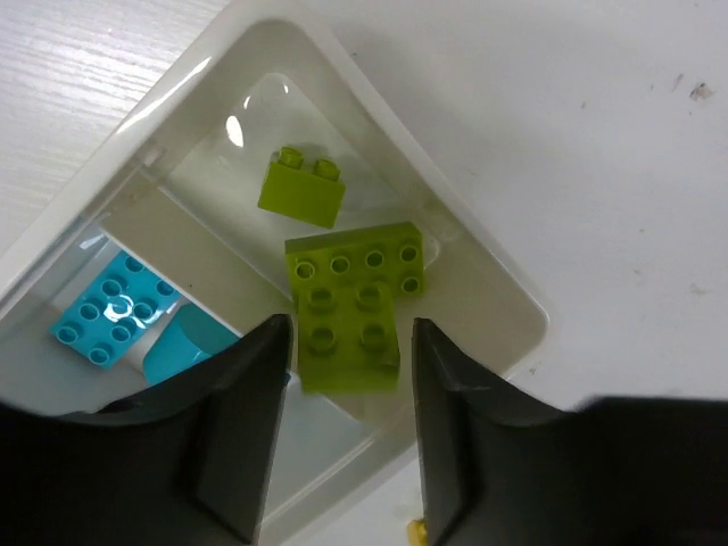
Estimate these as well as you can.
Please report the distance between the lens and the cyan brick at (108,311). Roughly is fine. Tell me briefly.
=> 8 in or so.
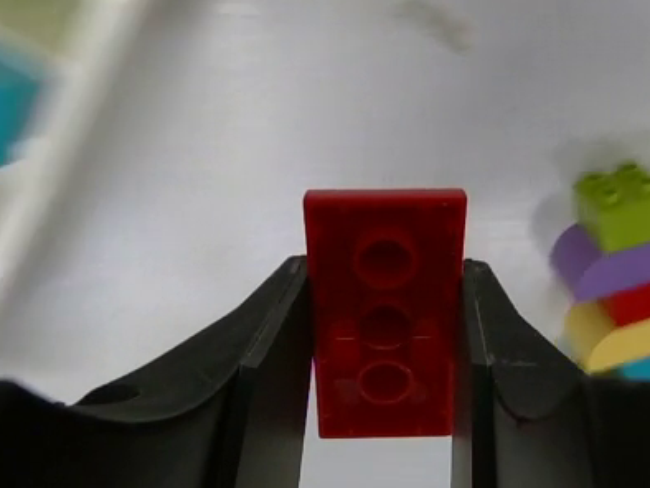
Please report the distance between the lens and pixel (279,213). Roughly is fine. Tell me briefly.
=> 11 in or so.
